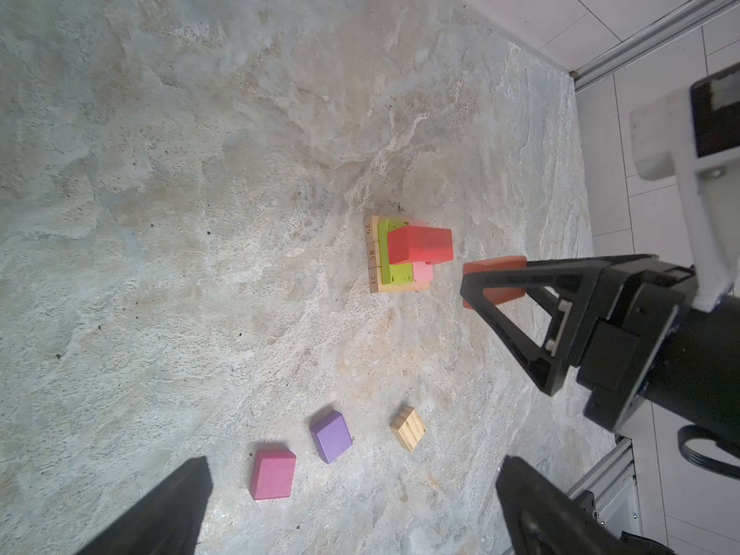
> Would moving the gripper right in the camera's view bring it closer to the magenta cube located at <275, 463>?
No
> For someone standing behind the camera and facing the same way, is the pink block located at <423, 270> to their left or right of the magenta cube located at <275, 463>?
Right
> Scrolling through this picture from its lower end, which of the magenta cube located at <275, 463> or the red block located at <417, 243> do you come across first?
The magenta cube
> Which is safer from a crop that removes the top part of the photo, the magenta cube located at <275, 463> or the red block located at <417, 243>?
The magenta cube
